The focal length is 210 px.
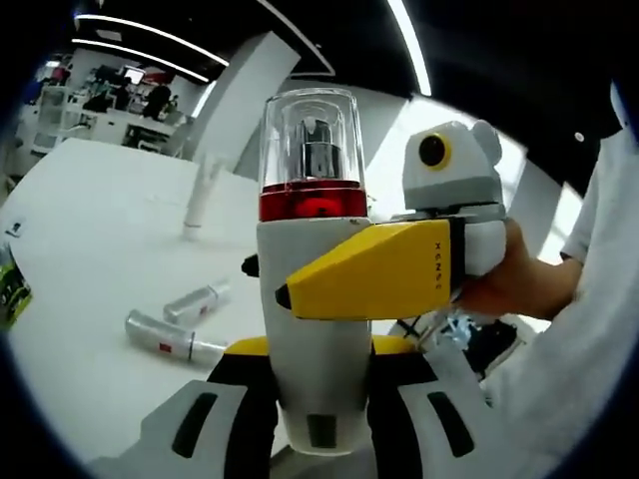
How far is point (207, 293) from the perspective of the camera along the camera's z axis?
0.813ft

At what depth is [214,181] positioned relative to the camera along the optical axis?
1.162 feet

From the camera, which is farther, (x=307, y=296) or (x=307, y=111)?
(x=307, y=111)

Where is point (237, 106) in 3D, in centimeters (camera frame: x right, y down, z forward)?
(-113.3, -175.4, 221.7)

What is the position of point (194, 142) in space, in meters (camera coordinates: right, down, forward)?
(-1.700, -1.284, 2.197)

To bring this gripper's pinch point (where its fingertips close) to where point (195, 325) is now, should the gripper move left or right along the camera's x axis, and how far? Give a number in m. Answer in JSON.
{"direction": "left", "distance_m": 0.163}

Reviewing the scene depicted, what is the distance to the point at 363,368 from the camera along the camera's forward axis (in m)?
0.07

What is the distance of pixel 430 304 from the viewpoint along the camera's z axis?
5.3cm

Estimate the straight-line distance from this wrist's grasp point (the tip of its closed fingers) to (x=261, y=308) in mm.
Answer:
235

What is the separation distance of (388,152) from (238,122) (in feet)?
6.63

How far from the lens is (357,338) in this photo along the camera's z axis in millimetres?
68

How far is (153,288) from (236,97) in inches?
111.88

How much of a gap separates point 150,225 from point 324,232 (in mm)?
445

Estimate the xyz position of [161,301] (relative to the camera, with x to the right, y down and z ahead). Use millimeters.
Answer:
(-218, 84, 215)

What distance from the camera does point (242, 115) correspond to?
7.718 ft

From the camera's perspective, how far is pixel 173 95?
11.277 ft

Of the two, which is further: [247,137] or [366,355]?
[247,137]

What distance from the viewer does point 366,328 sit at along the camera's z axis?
71mm

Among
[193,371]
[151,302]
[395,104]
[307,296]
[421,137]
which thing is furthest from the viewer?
[395,104]

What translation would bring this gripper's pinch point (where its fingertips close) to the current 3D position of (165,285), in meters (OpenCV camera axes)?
(-0.229, 0.017, 0.118)

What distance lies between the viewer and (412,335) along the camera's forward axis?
2.02 meters

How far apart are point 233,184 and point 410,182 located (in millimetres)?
1004

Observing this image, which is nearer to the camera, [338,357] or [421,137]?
[338,357]

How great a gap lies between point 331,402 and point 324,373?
0.68 inches

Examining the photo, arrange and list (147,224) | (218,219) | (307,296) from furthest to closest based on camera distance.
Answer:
(218,219)
(147,224)
(307,296)

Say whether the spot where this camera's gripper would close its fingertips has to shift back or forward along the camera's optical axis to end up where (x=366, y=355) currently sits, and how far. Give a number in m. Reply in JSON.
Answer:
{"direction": "back", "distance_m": 0.052}

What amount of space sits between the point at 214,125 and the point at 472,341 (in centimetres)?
340.5
